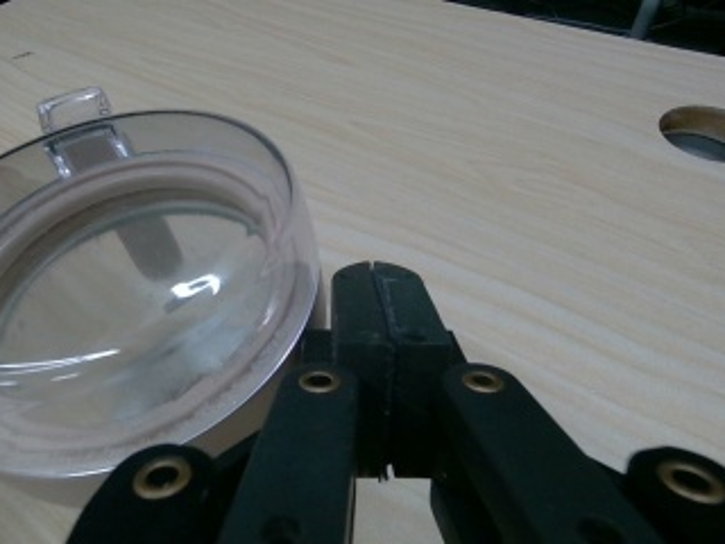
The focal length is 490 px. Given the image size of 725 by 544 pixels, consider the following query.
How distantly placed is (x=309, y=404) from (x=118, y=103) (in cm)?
31.3

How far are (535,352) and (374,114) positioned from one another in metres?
0.17

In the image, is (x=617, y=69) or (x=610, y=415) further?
(x=617, y=69)

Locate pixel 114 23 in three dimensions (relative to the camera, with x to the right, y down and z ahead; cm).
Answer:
(-20.1, -20.2, 38.3)

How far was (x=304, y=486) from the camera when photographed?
53 mm

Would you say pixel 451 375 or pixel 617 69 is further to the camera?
pixel 617 69

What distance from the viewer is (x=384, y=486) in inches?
6.29

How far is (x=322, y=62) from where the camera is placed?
0.33 m

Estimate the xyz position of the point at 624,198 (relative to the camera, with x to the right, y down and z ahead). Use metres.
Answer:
(0.124, -0.035, 0.242)

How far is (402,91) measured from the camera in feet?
1.00

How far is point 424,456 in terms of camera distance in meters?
0.08

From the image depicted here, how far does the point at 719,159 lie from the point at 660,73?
0.08 meters

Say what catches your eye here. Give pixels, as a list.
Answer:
- lid [87, 284]

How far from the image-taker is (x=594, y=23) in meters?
1.61

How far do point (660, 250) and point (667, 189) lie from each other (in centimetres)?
4.3

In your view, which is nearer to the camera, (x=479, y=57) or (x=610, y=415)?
(x=610, y=415)

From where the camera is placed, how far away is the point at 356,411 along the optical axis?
67 millimetres

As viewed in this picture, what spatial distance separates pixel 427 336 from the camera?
8.2cm
